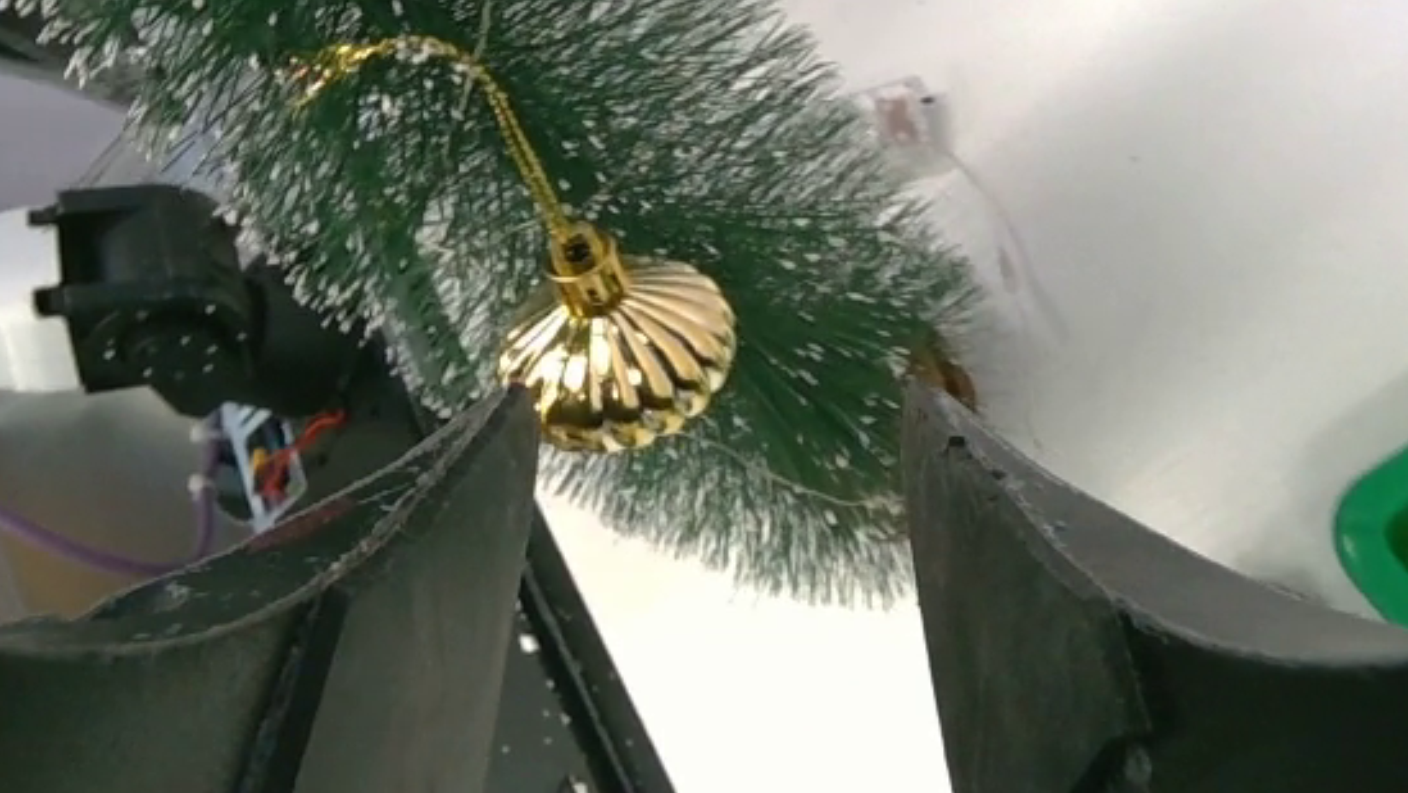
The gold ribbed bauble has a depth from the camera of 155 mm.
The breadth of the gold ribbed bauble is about 33 mm.
